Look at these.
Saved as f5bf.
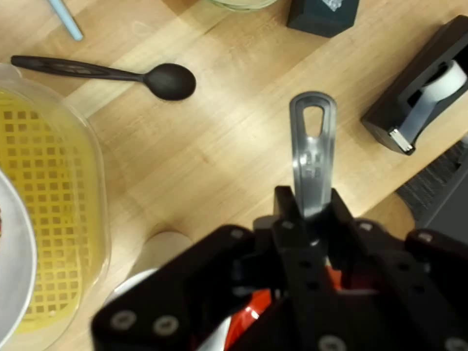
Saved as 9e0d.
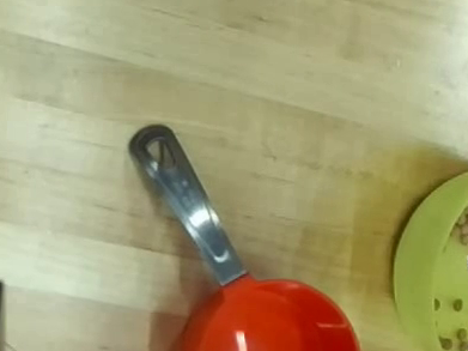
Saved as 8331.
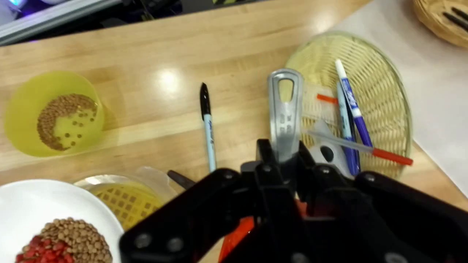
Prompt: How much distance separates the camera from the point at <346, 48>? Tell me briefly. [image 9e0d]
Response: The camera is 42.8 cm from the point at <346, 48>.

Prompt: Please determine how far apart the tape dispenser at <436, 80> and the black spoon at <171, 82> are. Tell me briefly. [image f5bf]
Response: I'd say 25.2 cm.

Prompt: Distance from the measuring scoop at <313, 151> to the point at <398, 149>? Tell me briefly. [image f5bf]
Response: It's about 23.7 cm.

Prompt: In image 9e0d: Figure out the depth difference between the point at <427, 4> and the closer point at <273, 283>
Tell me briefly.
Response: 6.3 cm more distance.

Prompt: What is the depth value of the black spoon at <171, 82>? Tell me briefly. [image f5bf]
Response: 33.4 cm from the camera.

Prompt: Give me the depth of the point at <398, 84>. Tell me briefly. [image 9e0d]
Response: Close to 44.1 cm.

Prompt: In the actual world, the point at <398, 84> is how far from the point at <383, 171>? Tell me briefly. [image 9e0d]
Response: It comes to 4.2 cm.

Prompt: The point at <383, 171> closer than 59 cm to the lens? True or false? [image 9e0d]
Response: true

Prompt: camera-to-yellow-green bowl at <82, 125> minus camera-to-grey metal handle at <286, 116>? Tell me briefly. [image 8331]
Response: My estimate is 23.1 cm.

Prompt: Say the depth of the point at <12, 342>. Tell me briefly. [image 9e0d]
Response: Roughly 36.8 cm.

